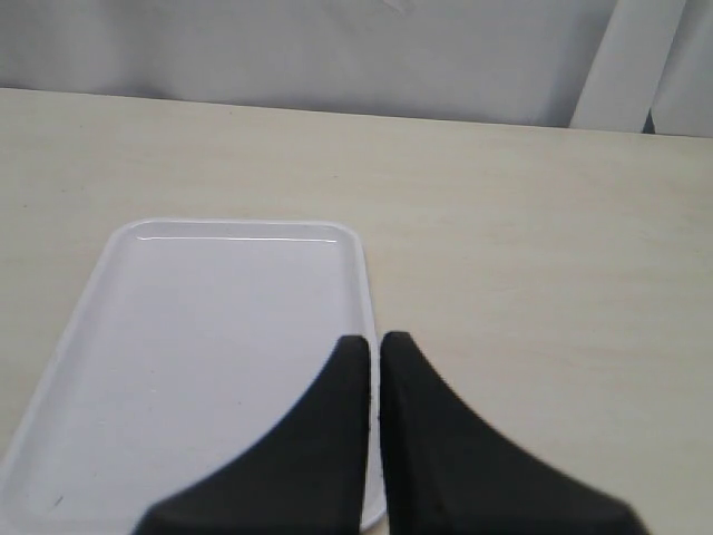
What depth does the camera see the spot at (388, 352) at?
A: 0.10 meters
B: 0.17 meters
A
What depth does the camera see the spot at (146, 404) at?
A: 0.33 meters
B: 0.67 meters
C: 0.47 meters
A
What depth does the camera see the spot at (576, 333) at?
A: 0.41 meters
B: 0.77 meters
A
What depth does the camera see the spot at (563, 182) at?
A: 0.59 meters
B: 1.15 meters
A
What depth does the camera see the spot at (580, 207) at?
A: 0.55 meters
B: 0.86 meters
A
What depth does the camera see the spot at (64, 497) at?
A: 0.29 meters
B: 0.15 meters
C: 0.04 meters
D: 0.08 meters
A
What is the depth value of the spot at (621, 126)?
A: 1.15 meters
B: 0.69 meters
B
